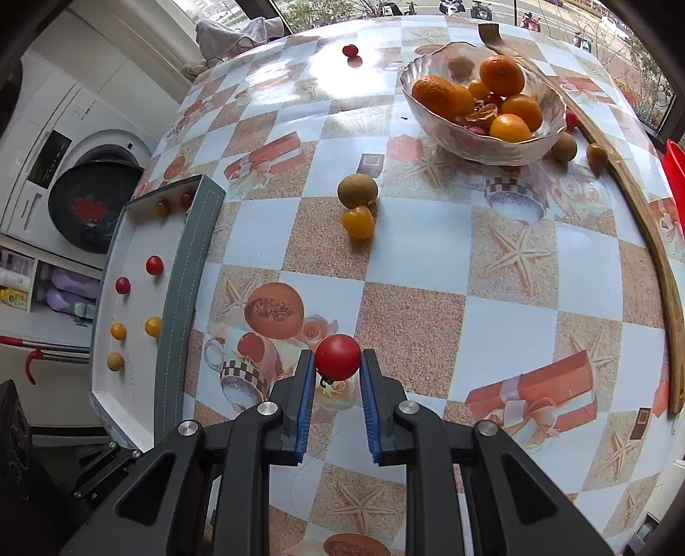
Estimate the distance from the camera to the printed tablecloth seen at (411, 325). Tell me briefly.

Somewhere near 0.156 m.

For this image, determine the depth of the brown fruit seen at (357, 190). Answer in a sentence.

It's roughly 0.165 m from the lens.

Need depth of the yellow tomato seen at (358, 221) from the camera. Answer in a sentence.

It's roughly 0.164 m from the lens.

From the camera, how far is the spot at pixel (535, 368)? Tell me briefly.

About 0.122 m.

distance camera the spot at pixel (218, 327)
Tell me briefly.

Somewhere near 0.208 m.

